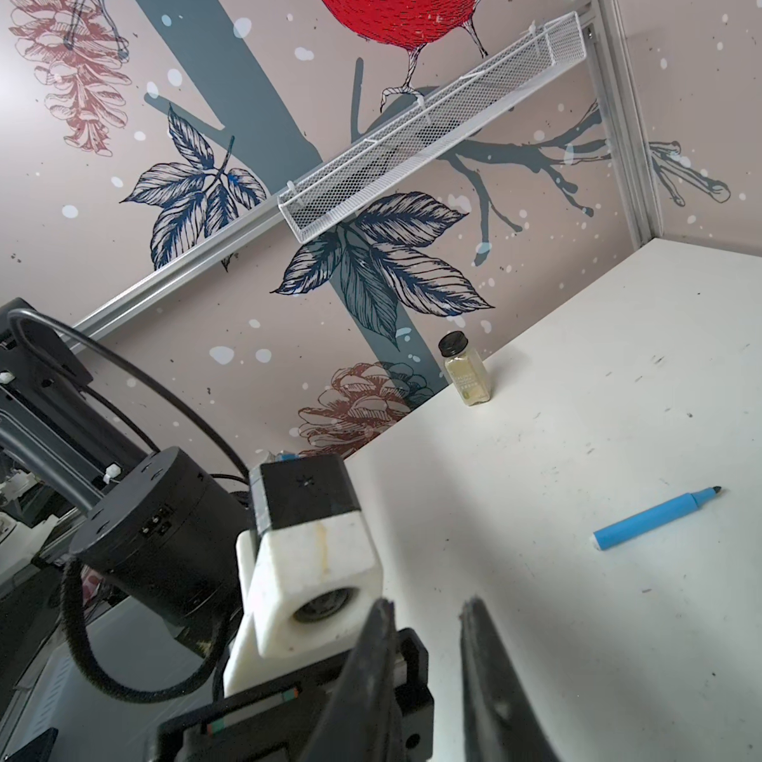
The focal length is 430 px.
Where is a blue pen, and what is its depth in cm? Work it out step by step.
Pixel: (687, 503)
Opposite edges: (594, 543), (720, 489)
Size in pixels = sqrt((720 - 594)**2 + (543 - 489)**2) = 137 px
Real size ~ 12.1 cm
Distance from the camera = focal length * real size / size in pixels = 430 * 12.1 / 137 = 38.0 cm
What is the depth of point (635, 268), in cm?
72.1
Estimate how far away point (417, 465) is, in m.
0.626
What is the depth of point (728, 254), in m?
0.626
